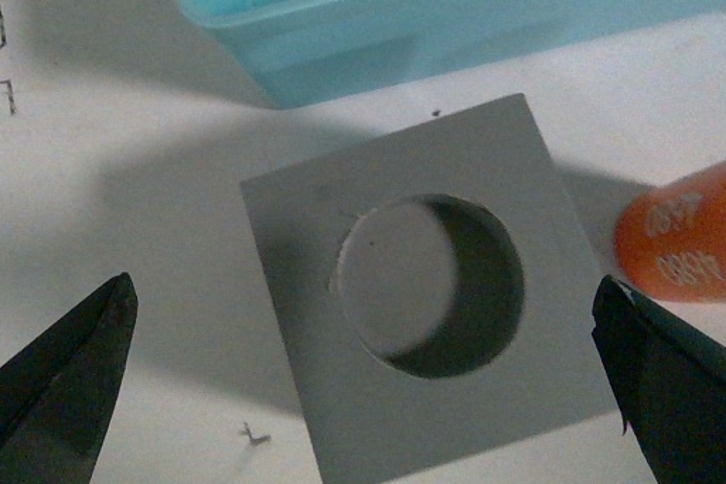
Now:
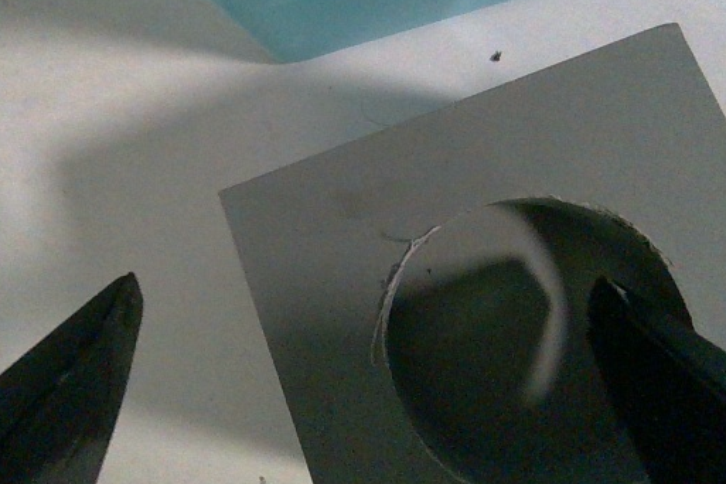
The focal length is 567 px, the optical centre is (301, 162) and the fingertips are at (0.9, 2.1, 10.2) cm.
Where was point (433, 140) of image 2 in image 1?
[376, 156]
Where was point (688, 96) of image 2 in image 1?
[528, 136]
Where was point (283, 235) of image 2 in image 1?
[278, 209]
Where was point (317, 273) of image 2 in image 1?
[298, 233]
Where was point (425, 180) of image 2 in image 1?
[369, 180]
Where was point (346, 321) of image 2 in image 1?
[315, 263]
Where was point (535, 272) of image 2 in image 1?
[437, 244]
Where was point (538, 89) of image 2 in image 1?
[439, 129]
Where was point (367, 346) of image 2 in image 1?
[328, 279]
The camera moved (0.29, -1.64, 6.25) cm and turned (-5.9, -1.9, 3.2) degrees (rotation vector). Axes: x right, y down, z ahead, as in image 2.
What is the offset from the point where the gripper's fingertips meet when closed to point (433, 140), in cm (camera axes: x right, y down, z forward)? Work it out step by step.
Match in image 1: (376, 156)
Lens distortion: small
Without the rotation = (376, 156) rotated by (5.9, 1.9, -3.2) degrees = (394, 92)
Shift in y = 92 − 140 = -48 px
Pixels from centre = 92 − 162 = -70 px
Depth = (focal length × move down − pixels from centre × move ahead) ÷ shift = (567 × (-1.64) − (-70) × 6.25) ÷ (-48) = (-929.88 − (-437.5)) ÷ (-48) = -492.38 ÷ (-48) = 10.3 cm
Right of the camera = (x − centre x) × depth ÷ focal length = (433 − 301) × 10.3 ÷ 567 = 2.4 cm
Down from the camera = (y − centre y) × depth ÷ focal length = (140 − 162) × 10.3 ÷ 567 = -0.4 cm
From the fingertips = (right, down, depth) − fingertips = (2.4, -0.4, 10.3) − (0.9, 2.1, 10.2) = (1.5, -2.5, 0.1) cm
Between the fingers? no
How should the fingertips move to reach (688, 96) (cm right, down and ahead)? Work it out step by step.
Match in image 1: (528, 136)
Lens distortion: small
Without the rotation = (528, 136) rotated by (5.9, 1.9, -3.2) degrees = (549, 63)
Shift in x = 549 − 688 = -139 px
Pixels from centre = 549 − 301 = 248 px
Depth = (focal length × move right − pixels from centre × move ahead) ÷ shift = (567 × 0.29 − 248 × 6.25) ÷ (-139) = (164.43 − 1550) ÷ (-139) = -1385.57 ÷ (-139) = 10.0 cm
Right of the camera = (x − centre x) × depth ÷ focal length = (688 − 301) × 10.0 ÷ 567 = 6.8 cm
Down from the camera = (y − centre y) × depth ÷ focal length = (96 − 162) × 10.0 ÷ 567 = -1.2 cm
From the fingertips = (right, down, depth) − fingertips = (6.8, -1.2, 10.0) − (0.9, 2.1, 10.2) = (5.9, -3.3, -0.2) cm
Between the fingers? no
